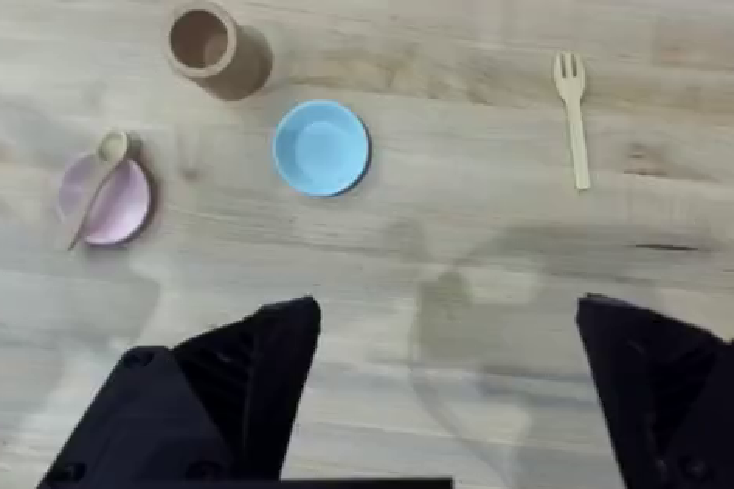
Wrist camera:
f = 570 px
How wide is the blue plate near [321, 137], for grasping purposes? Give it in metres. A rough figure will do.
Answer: 0.08 m
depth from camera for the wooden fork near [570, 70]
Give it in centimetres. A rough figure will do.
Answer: 48 cm
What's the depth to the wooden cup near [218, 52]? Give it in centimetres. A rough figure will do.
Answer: 46 cm
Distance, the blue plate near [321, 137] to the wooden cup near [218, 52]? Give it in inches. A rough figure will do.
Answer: 4 in
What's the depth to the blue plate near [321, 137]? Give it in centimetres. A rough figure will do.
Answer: 48 cm
